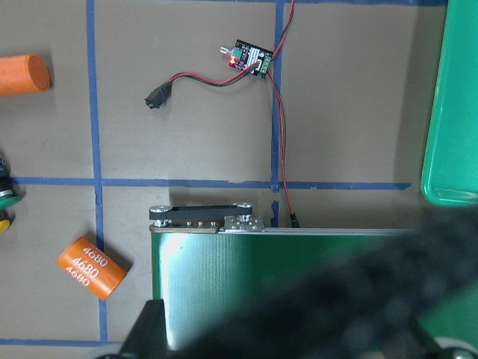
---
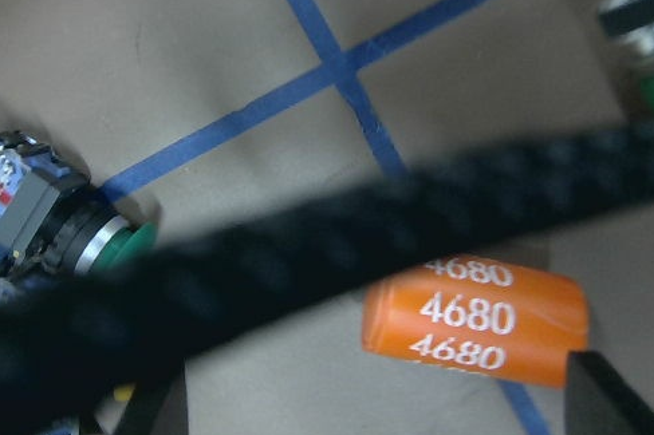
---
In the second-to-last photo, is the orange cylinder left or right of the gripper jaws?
Left
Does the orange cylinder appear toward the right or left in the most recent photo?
Right
